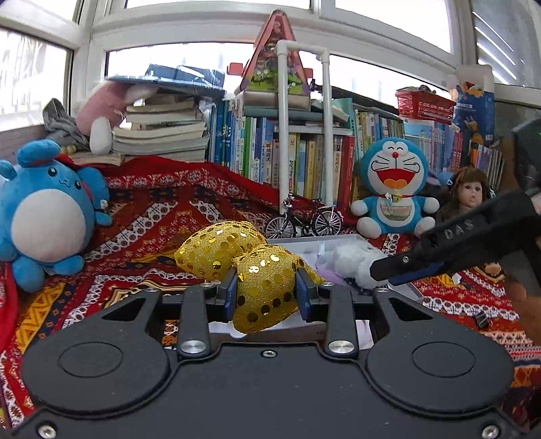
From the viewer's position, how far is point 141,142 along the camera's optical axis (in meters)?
0.426

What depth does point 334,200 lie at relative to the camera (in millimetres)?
654

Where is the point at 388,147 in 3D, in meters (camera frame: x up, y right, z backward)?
(0.154, 0.281, -0.533)

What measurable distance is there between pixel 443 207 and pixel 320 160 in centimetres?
32.9

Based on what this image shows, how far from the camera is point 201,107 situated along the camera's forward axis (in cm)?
48.2

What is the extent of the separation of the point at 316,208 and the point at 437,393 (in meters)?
0.512

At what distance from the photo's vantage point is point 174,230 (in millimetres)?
487

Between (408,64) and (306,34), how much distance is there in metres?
0.408

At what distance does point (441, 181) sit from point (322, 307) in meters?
0.681

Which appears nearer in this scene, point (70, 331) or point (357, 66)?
point (70, 331)

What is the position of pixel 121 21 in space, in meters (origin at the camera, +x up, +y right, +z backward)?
(0.558, -0.429, -0.475)

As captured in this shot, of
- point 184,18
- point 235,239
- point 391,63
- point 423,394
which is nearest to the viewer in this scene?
point 423,394

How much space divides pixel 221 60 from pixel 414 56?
2.276ft

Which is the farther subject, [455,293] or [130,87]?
[130,87]

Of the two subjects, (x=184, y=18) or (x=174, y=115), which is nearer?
(x=174, y=115)

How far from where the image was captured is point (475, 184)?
1.442 ft

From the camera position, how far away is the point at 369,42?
2.149ft

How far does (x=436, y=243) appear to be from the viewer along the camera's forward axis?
5.33 inches

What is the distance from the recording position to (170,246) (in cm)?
48.2

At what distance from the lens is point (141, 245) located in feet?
1.521

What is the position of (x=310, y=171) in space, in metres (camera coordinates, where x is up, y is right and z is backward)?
(0.106, 0.107, -0.628)

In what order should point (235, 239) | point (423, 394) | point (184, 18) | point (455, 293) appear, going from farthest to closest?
point (184, 18)
point (455, 293)
point (235, 239)
point (423, 394)

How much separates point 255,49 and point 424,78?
0.677 meters
